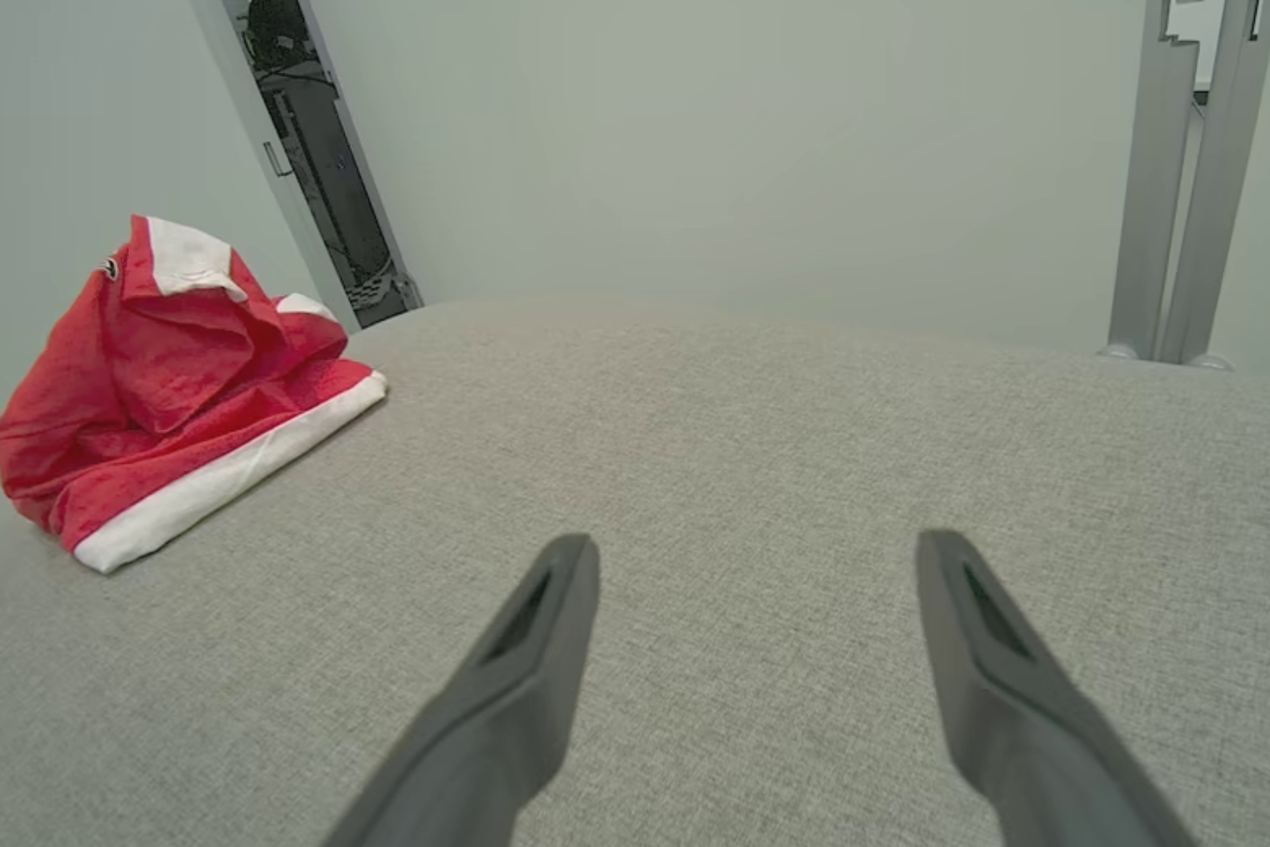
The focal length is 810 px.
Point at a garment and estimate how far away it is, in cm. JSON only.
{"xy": [188, 385], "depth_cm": 40.4}
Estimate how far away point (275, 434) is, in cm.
40.8
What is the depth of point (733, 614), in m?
0.268
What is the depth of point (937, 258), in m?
0.727
